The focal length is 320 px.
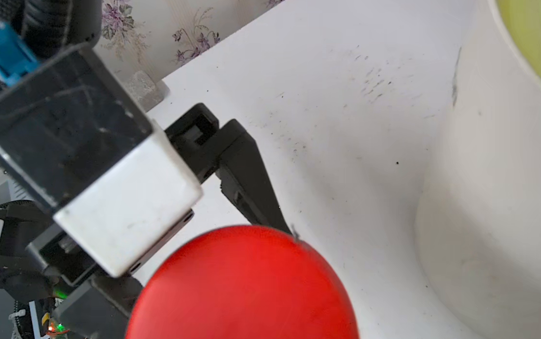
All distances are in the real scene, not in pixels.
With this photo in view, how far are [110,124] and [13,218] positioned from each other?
1.111ft

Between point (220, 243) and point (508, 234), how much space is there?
17.6 cm

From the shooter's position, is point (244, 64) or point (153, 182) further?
point (244, 64)

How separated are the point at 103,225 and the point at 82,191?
1.0 centimetres

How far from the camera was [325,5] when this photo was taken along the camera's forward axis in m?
0.636

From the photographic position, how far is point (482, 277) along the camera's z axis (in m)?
0.248

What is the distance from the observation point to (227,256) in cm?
9.9

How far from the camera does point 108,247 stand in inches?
3.56

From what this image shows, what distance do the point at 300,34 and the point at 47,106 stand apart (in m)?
0.581

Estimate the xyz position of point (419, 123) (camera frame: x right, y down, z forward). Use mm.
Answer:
(216, -62, 478)

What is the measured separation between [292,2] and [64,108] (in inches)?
25.70

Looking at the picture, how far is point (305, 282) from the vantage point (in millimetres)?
97

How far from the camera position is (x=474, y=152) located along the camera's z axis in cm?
18.8

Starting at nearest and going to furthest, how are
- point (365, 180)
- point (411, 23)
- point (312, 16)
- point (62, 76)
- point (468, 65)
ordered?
point (62, 76) → point (468, 65) → point (365, 180) → point (411, 23) → point (312, 16)

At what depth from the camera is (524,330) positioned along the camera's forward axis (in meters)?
0.250

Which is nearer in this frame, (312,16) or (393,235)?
(393,235)

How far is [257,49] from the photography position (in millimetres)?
614

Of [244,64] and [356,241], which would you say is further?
[244,64]

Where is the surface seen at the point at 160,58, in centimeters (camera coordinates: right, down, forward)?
(-22.3, -21.0, 66.2)

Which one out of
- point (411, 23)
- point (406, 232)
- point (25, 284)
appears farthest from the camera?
point (411, 23)

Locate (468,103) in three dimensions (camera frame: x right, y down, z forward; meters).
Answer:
(0.111, -0.034, 0.185)

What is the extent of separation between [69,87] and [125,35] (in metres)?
0.590

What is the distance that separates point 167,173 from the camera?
9.4 centimetres
